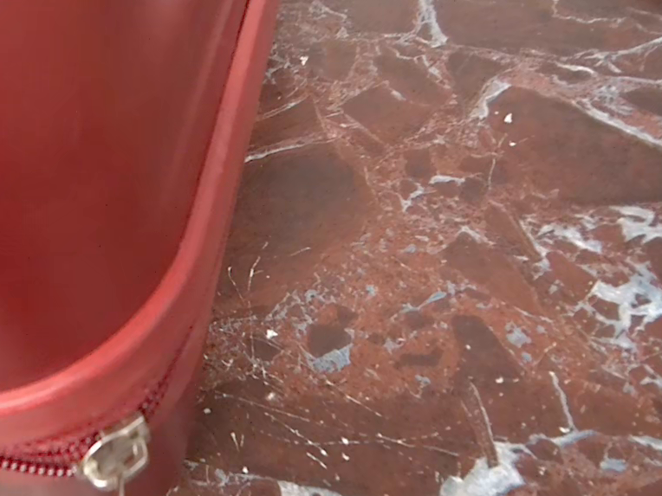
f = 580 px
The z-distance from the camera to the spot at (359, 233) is 11 inches.
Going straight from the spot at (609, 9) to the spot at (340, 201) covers 7 inches.
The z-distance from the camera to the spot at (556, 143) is 13 inches.
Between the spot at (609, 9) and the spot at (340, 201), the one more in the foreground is the spot at (340, 201).
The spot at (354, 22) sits 14 inches from the camera.
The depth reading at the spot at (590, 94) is 14 inches.
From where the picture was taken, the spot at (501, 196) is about 12 inches away.
